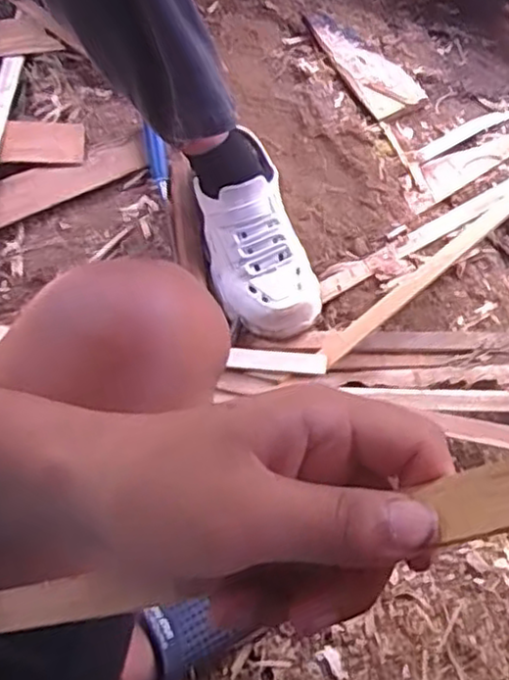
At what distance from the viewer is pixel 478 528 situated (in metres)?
0.197

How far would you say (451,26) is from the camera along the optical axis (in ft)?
3.179

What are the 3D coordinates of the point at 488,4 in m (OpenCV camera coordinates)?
(0.363, -0.521, 0.984)

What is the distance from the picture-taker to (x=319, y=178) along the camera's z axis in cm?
88.0

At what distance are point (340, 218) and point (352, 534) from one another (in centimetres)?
68.8

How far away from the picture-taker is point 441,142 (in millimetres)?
887

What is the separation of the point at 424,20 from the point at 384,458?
0.934m

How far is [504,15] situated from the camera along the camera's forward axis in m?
0.978

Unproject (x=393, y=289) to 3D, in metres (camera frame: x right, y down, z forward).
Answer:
(0.164, -0.061, 0.789)

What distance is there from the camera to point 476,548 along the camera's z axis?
2.257 feet

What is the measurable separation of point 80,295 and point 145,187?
21.91 inches

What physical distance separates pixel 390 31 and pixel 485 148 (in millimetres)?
241

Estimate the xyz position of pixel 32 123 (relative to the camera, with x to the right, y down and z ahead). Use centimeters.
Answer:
(-28.3, -28.5, 91.8)

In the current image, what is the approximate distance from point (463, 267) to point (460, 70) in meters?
0.343

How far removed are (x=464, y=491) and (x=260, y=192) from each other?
592 millimetres

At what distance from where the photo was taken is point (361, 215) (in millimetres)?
850

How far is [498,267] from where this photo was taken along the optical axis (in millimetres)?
801

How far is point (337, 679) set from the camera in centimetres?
66.4
